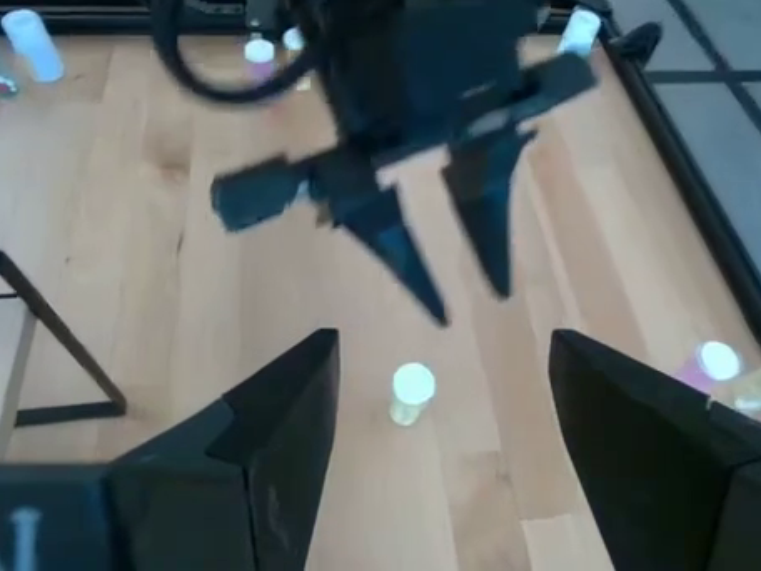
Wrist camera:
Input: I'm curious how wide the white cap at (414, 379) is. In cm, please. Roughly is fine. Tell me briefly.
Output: The width across the white cap at (414, 379) works out to 3 centimetres.
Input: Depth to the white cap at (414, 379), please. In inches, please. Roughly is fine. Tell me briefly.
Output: Measured from the camera, the white cap at (414, 379) is 14 inches away.
